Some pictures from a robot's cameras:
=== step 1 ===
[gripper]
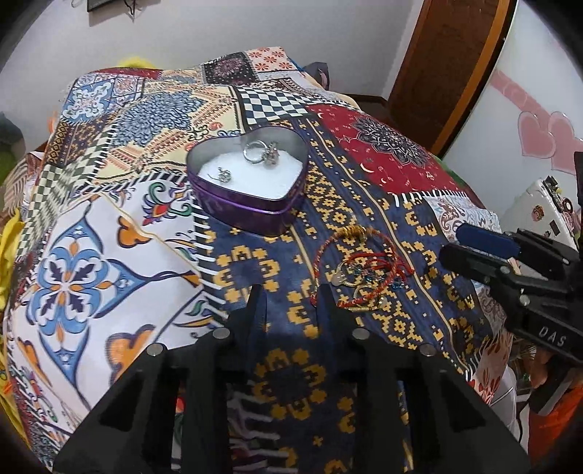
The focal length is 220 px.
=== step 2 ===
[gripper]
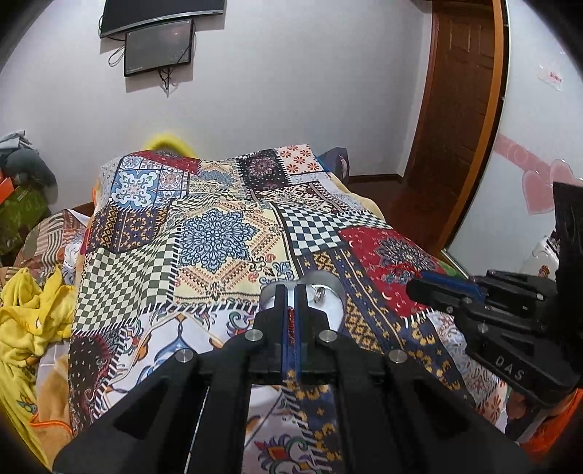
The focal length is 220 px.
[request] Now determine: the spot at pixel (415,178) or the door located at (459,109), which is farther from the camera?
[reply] The spot at pixel (415,178)
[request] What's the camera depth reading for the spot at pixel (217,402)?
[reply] About 4.7 centimeters
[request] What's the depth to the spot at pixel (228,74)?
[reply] About 102.4 centimeters
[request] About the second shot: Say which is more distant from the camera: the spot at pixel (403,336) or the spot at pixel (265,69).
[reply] The spot at pixel (265,69)
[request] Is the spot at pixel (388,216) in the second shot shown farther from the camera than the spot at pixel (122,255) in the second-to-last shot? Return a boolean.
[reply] True
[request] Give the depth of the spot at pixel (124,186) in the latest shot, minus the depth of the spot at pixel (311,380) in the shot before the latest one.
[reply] 34.8 centimeters
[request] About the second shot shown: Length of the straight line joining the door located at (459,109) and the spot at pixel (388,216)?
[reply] About 112.9 centimeters
